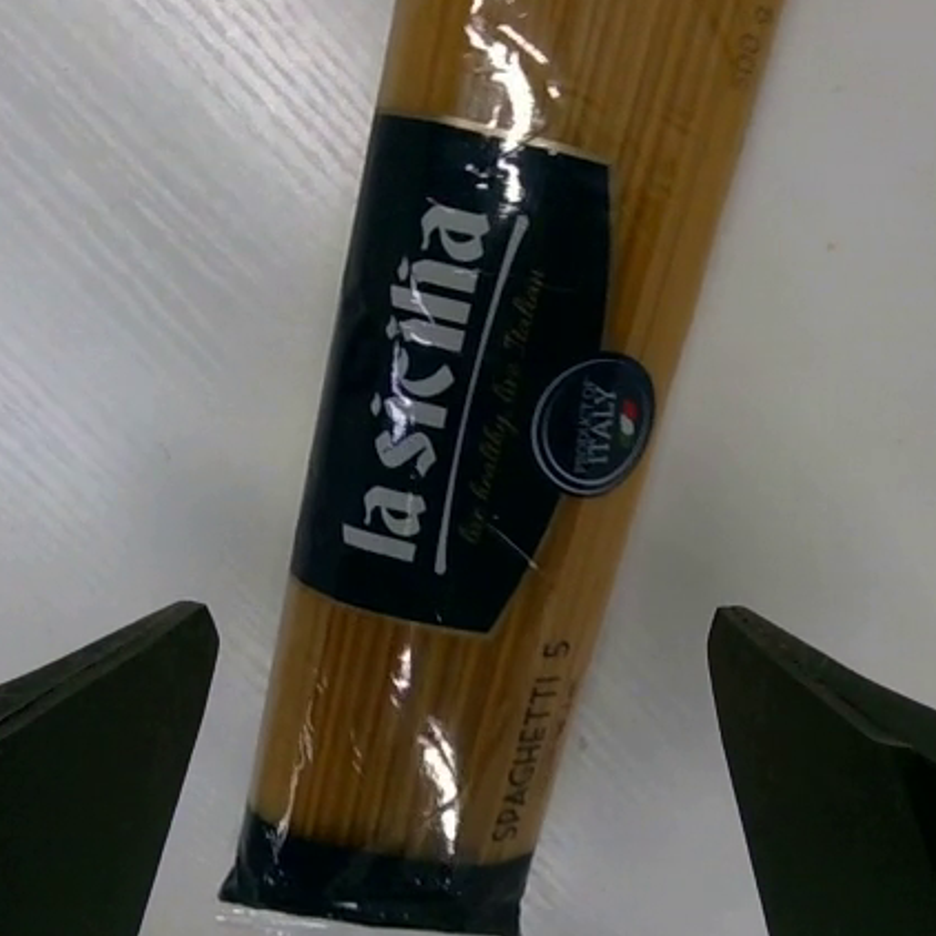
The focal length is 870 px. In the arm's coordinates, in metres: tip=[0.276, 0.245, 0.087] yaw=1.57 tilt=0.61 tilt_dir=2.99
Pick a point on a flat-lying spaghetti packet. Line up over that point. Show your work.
Flat-lying spaghetti packet: pixel (557, 125)
Spot straight below the gripper: (447, 553)
Error right in the image ≈ 0.022 m
Error up in the image ≈ 0.086 m
Image right, in the arm's axes = (cos(yaw), sin(yaw)) = (cos(1.57), sin(1.57)) = (0.001, 1.000)
Image up, in the arm's axes = (-sin(yaw), cos(yaw)) = (-1.000, 0.001)
Move = error right × image right + error up × image up = 0.022 × (0.001, 1.000) + 0.086 × (-1.000, 0.001) = (-0.086, 0.022) m
Goal = tip + move = (0.276, 0.245) + (-0.086, 0.022) = (0.190, 0.267) m
Distance to move = √((-0.086)² + 0.022²) = 0.089 m
Lined up already (within 0.02 m)? 0.089 ≥ 0.02, so no
